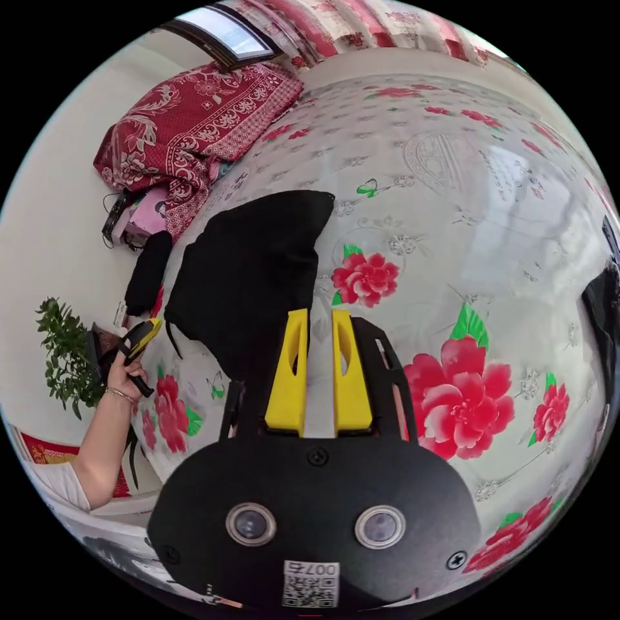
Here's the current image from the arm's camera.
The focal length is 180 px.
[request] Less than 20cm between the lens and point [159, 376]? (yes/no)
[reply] no
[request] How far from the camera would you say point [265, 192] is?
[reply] roughly 35.7cm
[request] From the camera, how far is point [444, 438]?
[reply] roughly 13.1cm
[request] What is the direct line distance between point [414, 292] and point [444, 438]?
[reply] roughly 16.2cm
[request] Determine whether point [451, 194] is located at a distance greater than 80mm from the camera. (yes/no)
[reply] yes
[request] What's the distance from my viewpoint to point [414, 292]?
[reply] roughly 18.3cm
